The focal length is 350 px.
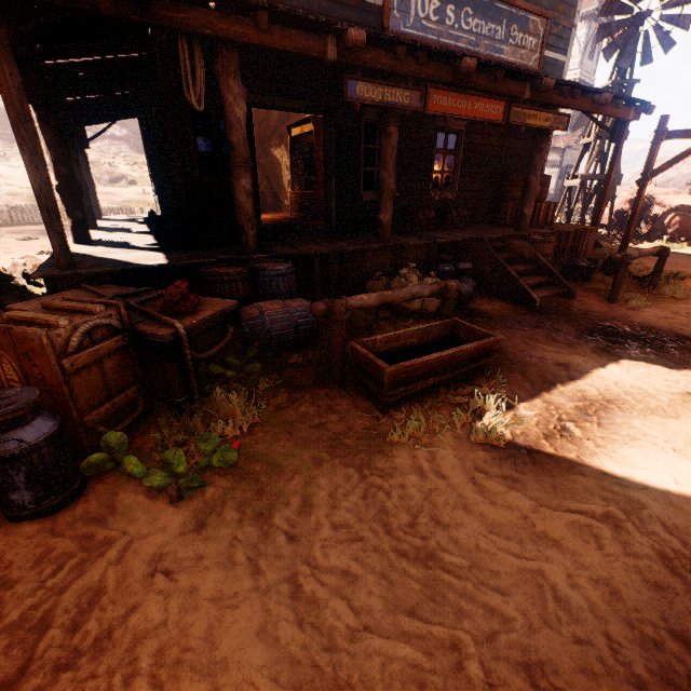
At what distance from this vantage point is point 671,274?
25.1 ft

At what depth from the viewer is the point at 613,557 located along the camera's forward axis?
1.98 meters

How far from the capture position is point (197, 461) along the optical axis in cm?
266

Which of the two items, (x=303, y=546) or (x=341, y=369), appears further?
(x=341, y=369)

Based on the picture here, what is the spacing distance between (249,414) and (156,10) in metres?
4.16

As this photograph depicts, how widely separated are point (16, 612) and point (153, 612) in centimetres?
67

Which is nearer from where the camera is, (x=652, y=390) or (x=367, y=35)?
(x=652, y=390)

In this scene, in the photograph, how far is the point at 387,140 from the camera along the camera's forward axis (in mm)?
5535

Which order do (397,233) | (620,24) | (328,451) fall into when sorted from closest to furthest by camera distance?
(328,451) → (397,233) → (620,24)

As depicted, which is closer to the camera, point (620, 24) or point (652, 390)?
point (652, 390)

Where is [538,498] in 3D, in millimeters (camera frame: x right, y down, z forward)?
(1328, 1053, 2381)

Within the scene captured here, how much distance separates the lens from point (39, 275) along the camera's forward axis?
3.86 metres

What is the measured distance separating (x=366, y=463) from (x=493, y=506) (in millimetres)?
916

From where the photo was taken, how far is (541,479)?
2.54m

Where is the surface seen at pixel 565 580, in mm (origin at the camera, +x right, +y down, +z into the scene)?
(1190, 1272, 1871)

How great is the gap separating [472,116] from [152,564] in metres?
7.37

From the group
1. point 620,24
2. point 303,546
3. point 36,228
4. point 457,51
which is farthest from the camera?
point 36,228

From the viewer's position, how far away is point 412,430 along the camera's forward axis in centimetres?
296

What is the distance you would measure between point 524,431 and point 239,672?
103 inches

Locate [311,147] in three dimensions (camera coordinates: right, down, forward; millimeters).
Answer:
(-1018, -5931, 10344)

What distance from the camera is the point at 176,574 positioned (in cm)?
188

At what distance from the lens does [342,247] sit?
18.7 feet

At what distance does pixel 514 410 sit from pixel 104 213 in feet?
70.0
